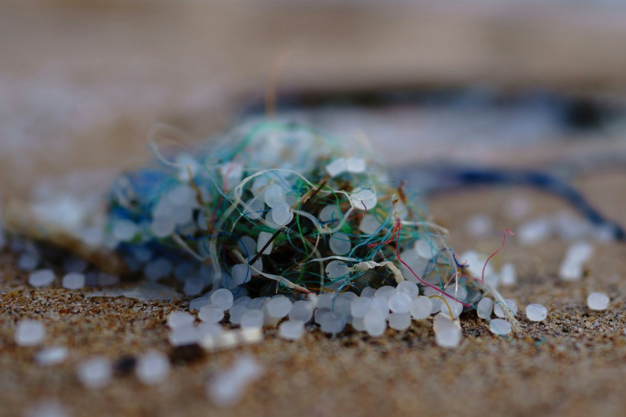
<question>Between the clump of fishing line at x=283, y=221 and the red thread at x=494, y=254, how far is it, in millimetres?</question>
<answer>Straight-line distance, the red thread at x=494, y=254 to the clump of fishing line at x=283, y=221: 46 mm.</answer>
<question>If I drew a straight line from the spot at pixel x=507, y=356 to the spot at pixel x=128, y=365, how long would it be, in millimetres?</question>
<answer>The spot at pixel x=507, y=356 and the spot at pixel x=128, y=365 sit about 60 mm from each other.</answer>
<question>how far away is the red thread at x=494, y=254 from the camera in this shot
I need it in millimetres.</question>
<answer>Along the camera's viewing axis, the red thread at x=494, y=254 is 180 mm out.</answer>
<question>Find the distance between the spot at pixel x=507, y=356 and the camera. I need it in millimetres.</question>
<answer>In camera coordinates, the spot at pixel x=507, y=356 has a depth of 153 mm.</answer>
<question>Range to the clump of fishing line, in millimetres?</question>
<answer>The camera depth at the clump of fishing line is 160 mm.</answer>
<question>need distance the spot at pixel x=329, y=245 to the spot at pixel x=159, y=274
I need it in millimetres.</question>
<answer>A string stretched from the spot at pixel x=329, y=245 to the spot at pixel x=159, y=274 would measure 33 mm.</answer>
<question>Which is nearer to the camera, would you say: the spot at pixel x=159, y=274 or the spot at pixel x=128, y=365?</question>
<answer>Comparing how far the spot at pixel x=159, y=274 and the spot at pixel x=128, y=365 are from the camera, the nearer is the spot at pixel x=128, y=365.</answer>
